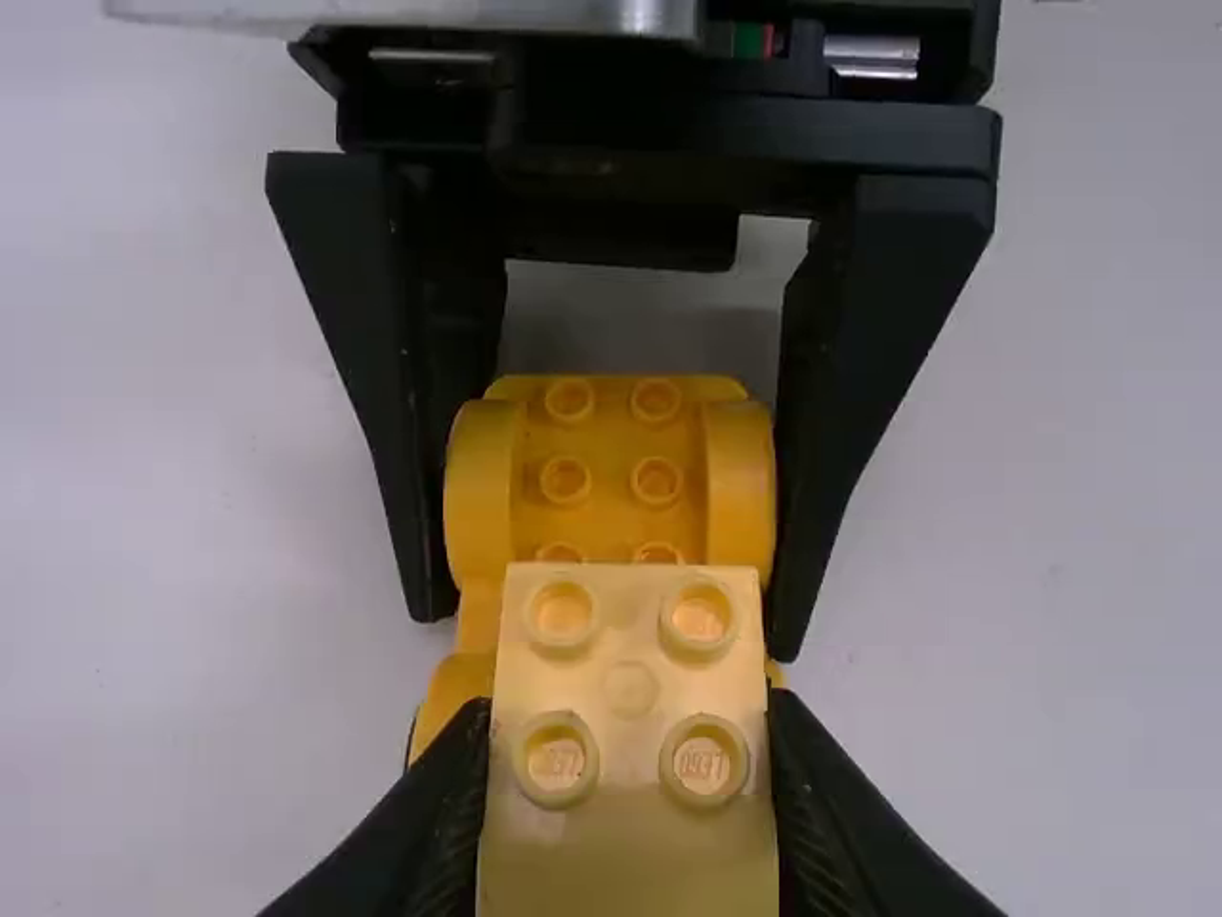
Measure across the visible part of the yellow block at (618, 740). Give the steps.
Real size ~ 3.1 cm
Opposite edges: (493, 740), (766, 740)
Apparent size = 766 - 493 = 273 px
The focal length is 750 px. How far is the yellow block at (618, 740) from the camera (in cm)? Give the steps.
Depth = focal length * real size / apparent size = 750 * 3.1 / 273 = 8.5 cm
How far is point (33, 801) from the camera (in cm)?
13.2
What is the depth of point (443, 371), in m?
0.135
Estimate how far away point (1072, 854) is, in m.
0.128
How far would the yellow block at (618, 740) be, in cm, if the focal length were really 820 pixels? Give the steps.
Depth = focal length * real size / apparent size = 820 * 3.1 / 273 = 9.3 cm
